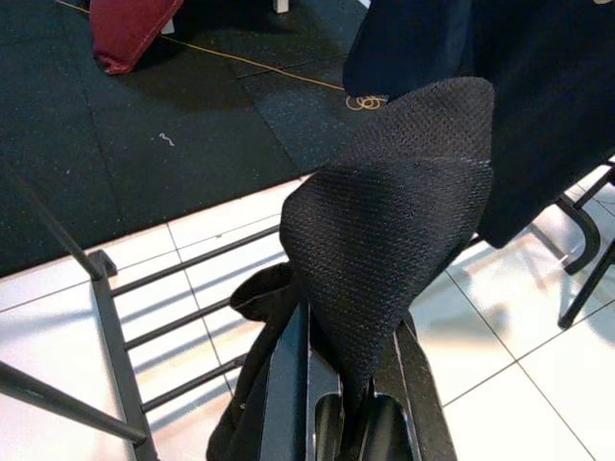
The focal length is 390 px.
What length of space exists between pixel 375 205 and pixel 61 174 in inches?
44.84

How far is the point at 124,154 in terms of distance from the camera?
105.6cm

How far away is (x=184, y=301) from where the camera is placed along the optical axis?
2.775 ft

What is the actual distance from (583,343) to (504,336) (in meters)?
0.199

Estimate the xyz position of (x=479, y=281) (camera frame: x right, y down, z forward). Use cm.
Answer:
(42.1, 13.0, 96.5)

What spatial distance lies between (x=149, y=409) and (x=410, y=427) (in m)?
0.690

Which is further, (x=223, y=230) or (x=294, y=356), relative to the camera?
(x=223, y=230)

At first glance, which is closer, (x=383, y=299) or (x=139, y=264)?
(x=383, y=299)

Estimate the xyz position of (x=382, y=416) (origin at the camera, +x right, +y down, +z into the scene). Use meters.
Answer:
(0.012, 0.031, 0.063)

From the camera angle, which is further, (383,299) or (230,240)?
(230,240)

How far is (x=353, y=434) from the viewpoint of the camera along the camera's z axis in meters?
0.068

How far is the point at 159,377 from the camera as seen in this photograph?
0.756 meters

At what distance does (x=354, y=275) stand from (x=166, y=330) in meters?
0.710

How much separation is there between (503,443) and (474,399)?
9.1cm

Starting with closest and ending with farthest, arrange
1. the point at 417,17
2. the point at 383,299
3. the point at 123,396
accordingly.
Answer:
the point at 383,299 → the point at 417,17 → the point at 123,396

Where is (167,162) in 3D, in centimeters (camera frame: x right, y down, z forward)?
(-38.6, -18.2, 105.4)

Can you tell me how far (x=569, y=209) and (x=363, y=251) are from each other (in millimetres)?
1077

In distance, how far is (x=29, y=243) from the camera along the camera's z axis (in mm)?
883

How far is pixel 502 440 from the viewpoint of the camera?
0.771 meters

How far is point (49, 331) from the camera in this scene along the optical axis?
78.4 cm

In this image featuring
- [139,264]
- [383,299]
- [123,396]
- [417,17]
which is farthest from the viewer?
[139,264]

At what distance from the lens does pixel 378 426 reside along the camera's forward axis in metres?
0.063

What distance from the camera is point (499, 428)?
2.567ft
